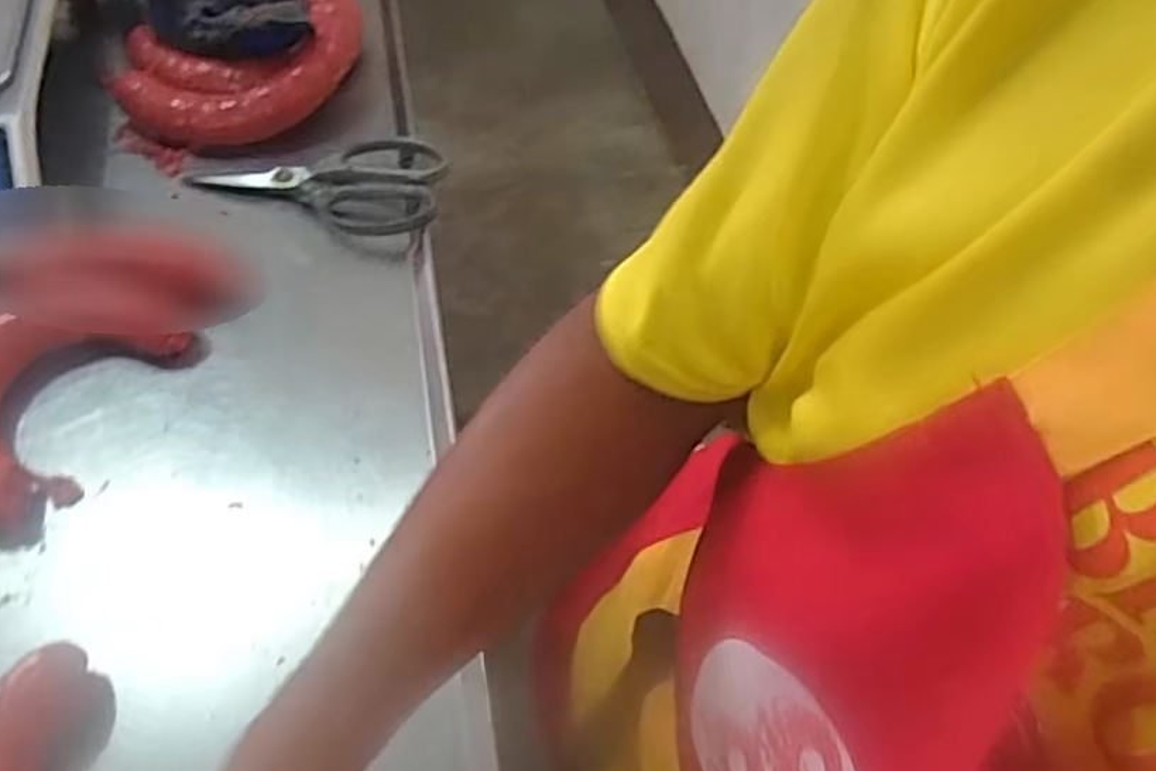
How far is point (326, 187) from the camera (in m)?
0.659
